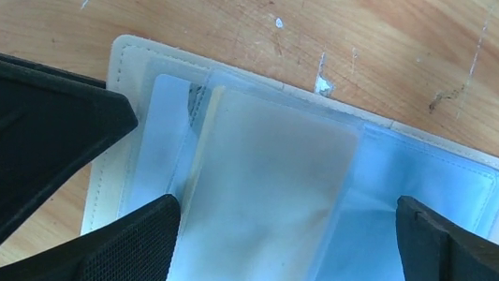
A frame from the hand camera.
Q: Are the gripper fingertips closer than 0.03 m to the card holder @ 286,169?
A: yes
